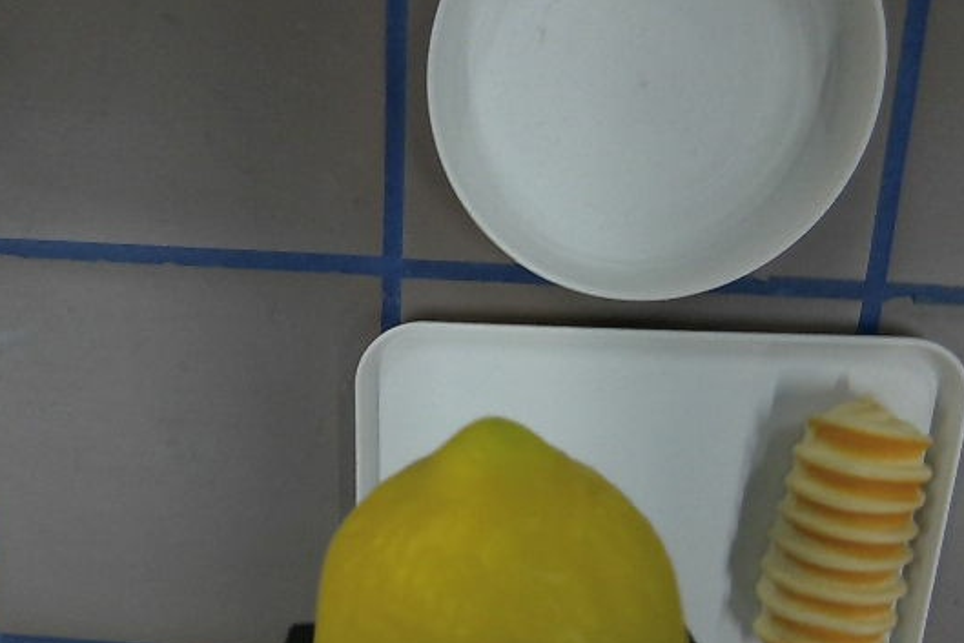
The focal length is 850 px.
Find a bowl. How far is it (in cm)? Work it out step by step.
Location: (658, 91)
Edge pixels: (430, 112), (877, 112)
Span in the image = 877 − 430 = 447 px
Physical span ≈ 19.7 cm
Distance = focal length × physical span ÷ span in the image = 850 × 19.7 ÷ 447 = 37.5 cm
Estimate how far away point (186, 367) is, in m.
0.45
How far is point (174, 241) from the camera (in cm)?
43.5
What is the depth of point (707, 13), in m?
0.39
